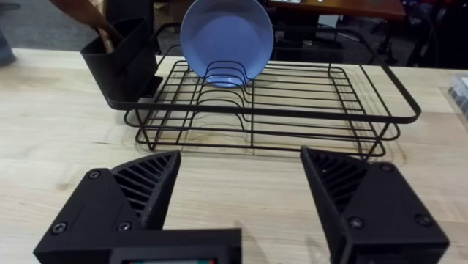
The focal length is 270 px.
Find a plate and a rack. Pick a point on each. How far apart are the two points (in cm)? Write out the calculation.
Plate: at (227, 30), depth: about 51.5 cm
Rack: at (320, 95), depth: about 52.5 cm
Gap in the image plane: about 22.2 cm
Depth gap = 52.5 - 51.5 = 1.0 cm
Distance = sqrt(gap in the image plane^2 + depth gap^2) = sqrt(22.2^2 + 1.0^2) = 22.2 cm
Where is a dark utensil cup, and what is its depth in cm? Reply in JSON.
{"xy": [124, 68], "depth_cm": 39.7}
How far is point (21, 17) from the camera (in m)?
3.655
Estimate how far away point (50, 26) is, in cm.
342.4
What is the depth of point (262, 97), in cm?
51.9
